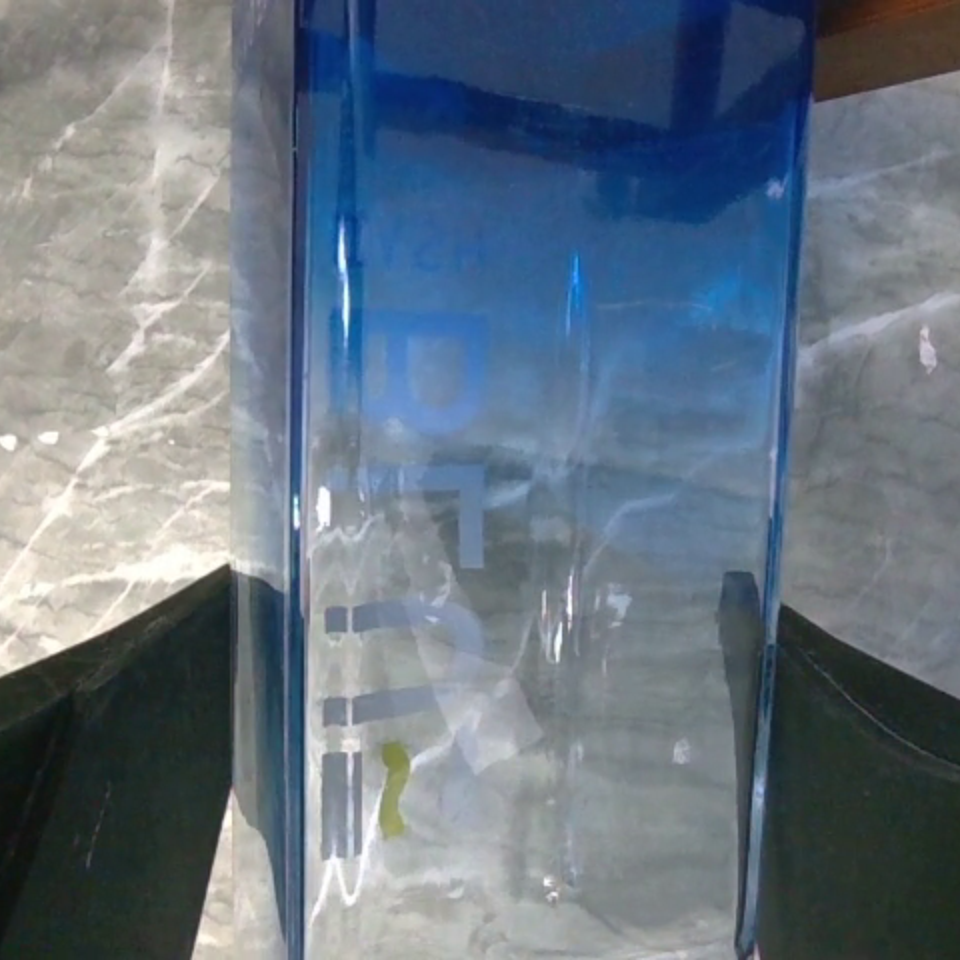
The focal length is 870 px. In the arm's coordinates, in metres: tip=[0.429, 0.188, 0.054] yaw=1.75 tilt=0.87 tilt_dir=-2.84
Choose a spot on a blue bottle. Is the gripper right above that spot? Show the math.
Blue bottle: at (521, 161)
Spot straight below the gripper: (482, 584)
Offset right in the image: about 0.012 m
Offset up in the image: about 0.058 m
Image right, in the arm's axes = (cos(yaw), sin(yaw)) = (cos(1.75), sin(1.75)) = (-0.178, 0.984)
Image up, in the arm's axes = (-sin(yaw), cos(yaw)) = (-0.984, -0.178)
Move = offset right * image right + offset up * image up = 0.012 * (-0.178, 0.984) + 0.058 * (-0.984, -0.178) = (-0.059, 0.001) m
Goal = tip + move = (0.429, 0.188) + (-0.059, 0.001) = (0.370, 0.189) m
Length of the move = sqrt((-0.059)^2 + 0.001^2) = 0.059 m
Lined up (within 0.02 m)? 0.059 >= 0.02, so no
